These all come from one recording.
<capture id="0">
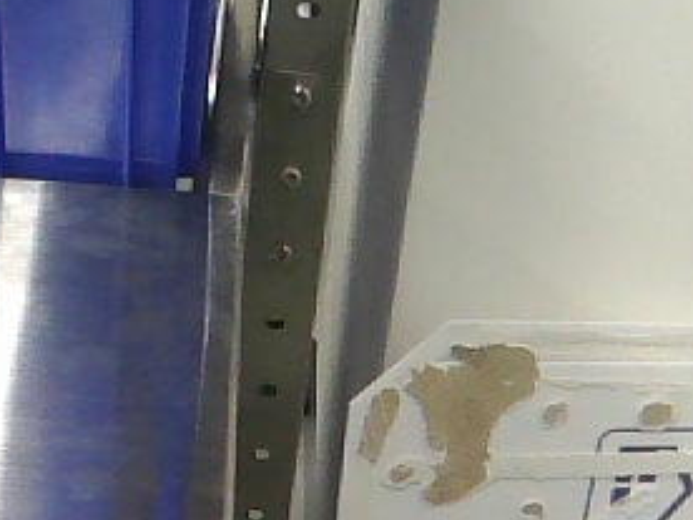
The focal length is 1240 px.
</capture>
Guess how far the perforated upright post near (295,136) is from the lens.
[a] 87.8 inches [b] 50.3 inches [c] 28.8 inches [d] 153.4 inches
[c] 28.8 inches
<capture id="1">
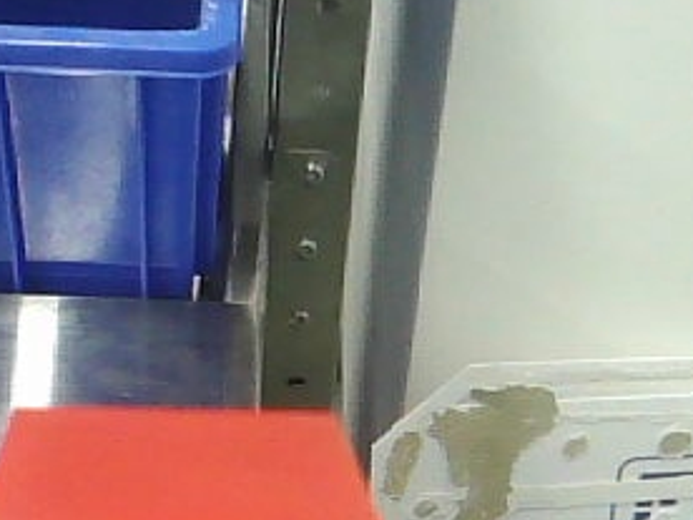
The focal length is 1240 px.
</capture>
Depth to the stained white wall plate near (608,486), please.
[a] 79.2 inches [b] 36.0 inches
[b] 36.0 inches
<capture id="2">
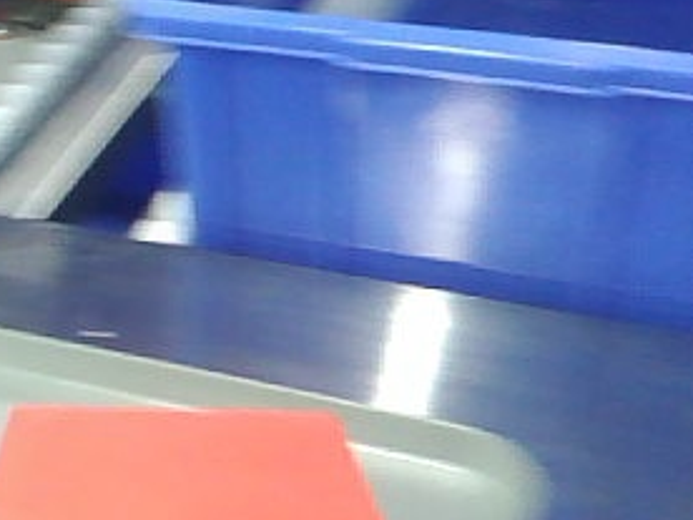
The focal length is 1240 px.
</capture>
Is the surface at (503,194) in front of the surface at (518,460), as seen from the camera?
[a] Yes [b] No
[b] No
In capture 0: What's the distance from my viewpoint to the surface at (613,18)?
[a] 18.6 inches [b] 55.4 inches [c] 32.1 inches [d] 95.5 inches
[c] 32.1 inches
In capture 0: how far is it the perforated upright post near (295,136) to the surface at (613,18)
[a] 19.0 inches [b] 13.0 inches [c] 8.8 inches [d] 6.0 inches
[c] 8.8 inches
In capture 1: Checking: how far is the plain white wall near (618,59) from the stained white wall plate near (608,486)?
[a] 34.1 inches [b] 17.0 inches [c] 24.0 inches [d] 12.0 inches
[d] 12.0 inches
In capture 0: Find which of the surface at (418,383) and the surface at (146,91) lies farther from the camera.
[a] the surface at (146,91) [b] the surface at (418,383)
[b] the surface at (418,383)
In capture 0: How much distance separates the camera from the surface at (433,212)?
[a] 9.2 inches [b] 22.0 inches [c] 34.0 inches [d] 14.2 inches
[c] 34.0 inches
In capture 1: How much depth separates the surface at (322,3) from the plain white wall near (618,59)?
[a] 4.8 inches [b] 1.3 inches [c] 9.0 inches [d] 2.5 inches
[a] 4.8 inches
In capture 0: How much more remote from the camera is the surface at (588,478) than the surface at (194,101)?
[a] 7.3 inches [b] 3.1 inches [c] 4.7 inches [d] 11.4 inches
[d] 11.4 inches
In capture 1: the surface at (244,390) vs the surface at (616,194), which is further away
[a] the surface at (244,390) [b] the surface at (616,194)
[b] the surface at (616,194)
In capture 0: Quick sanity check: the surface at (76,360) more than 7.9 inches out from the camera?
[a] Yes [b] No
[a] Yes
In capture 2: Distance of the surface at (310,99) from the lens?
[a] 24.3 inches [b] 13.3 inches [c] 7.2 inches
[a] 24.3 inches
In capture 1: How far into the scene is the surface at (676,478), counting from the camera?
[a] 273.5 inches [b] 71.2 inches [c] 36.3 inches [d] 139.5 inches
[c] 36.3 inches
